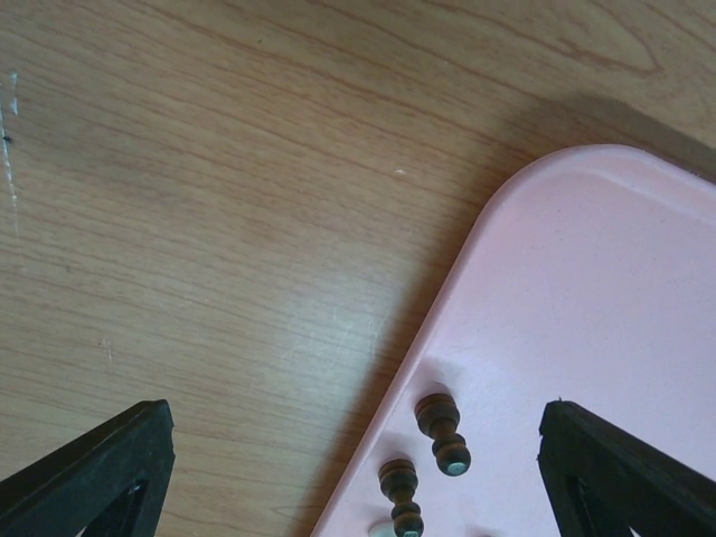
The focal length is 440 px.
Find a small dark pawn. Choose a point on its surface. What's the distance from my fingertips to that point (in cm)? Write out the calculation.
Where the fingertips would meet: pixel (357, 428), depth ≈ 9.5 cm
Small dark pawn: pixel (436, 411), depth ≈ 15.7 cm
Forward = object depth - fingertip depth = 15.7 - 9.5 = 6.2 cm
Right of the fingertips ≈ 2.9 cm
Down from the fingertips ≈ 1.6 cm
Straight-line distance = √(forward² + right² + down²) = √(6.2² + 2.9² + 1.6²) = 7.0 cm
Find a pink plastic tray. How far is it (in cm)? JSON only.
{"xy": [577, 295], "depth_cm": 15.0}
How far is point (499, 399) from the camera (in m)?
0.167
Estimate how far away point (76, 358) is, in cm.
14.5
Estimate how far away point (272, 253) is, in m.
0.136
